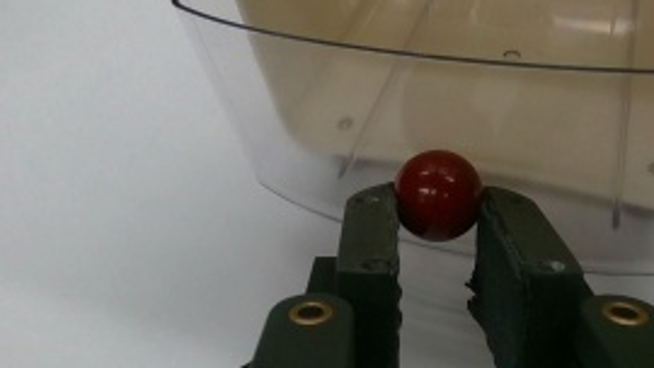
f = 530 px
Looking at the red knob at (439, 194), how wide is it?
Answer: 16 millimetres
What distance is the white bench at (52, 187) from the camera at?
Answer: 205 millimetres
